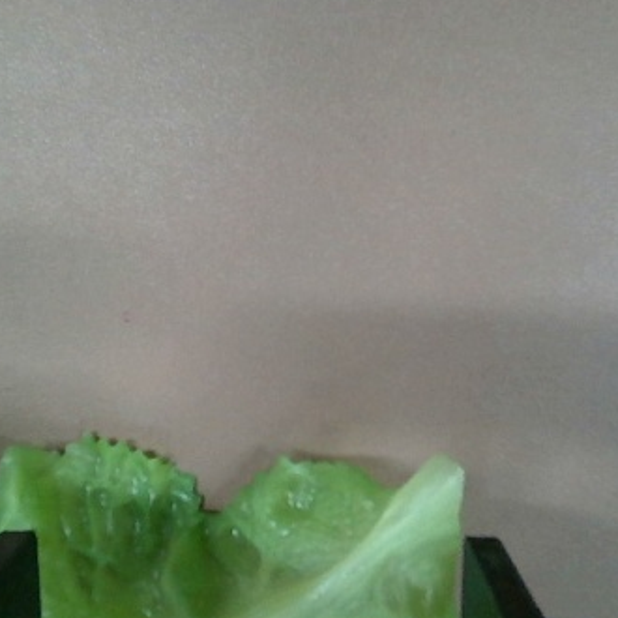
From the end effector fingertips to the ruffled green lettuce leaf at (x=190, y=588) it is 22 millimetres.
